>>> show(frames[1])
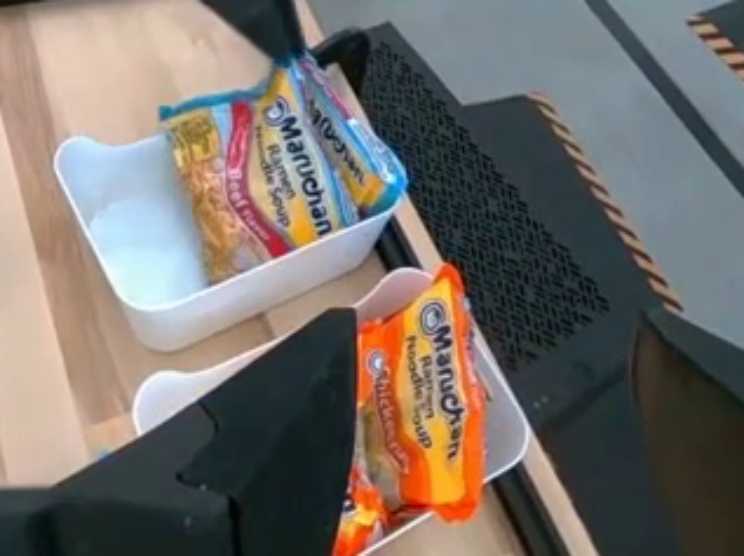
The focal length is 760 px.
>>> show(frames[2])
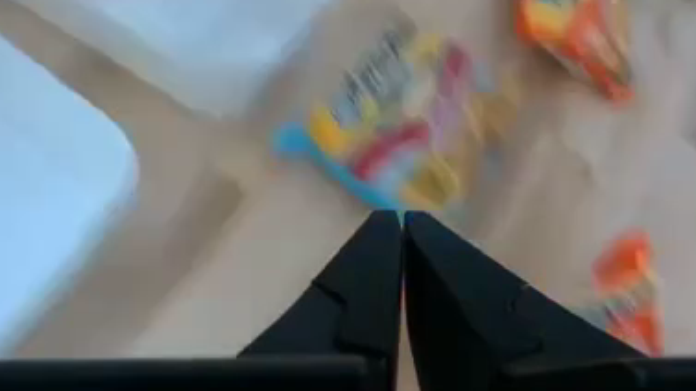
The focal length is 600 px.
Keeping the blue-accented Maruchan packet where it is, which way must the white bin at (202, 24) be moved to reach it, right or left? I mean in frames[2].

right

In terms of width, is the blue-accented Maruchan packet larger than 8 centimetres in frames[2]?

Yes

